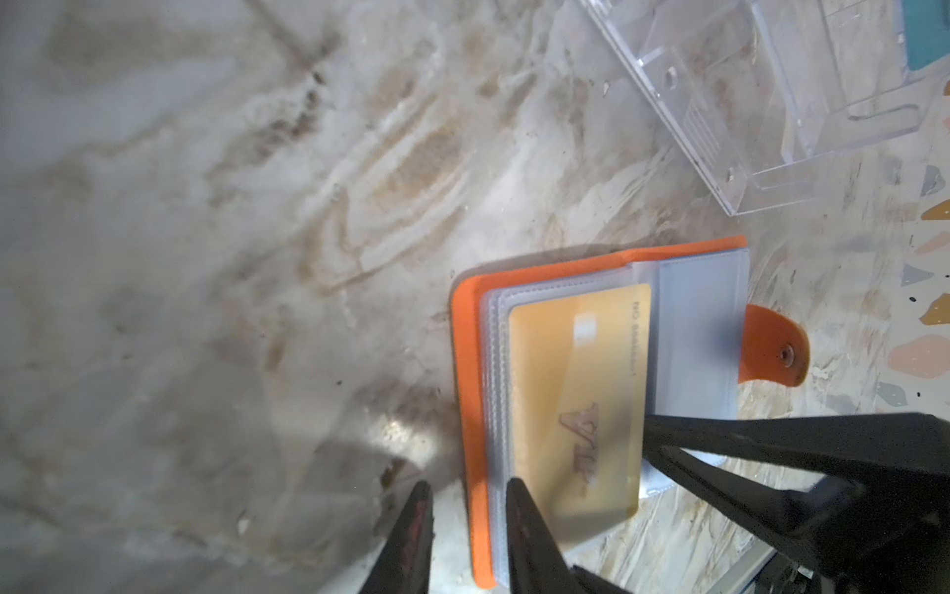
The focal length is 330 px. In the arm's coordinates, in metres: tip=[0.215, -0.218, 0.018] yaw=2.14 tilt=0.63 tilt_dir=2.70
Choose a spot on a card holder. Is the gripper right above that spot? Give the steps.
Card holder: at (470, 411)
Spot straight below the gripper: (448, 485)
Offset right in the image: about 0.005 m
Offset up in the image: about 0.023 m
Image right, in the arm's axes = (cos(yaw), sin(yaw)) = (cos(2.14), sin(2.14)) = (-0.539, 0.842)
Image up, in the arm's axes = (-sin(yaw), cos(yaw)) = (-0.842, -0.539)
Move = offset right * image right + offset up * image up = 0.005 * (-0.539, 0.842) + 0.023 * (-0.842, -0.539) = (-0.022, -0.008) m
Target = tip + move = (0.215, -0.218) + (-0.022, -0.008) = (0.193, -0.226) m
Length of the move = sqrt((-0.022)^2 + (-0.008)^2) = 0.023 m
Lined up (within 0.02 m)? 0.023 >= 0.02, so no
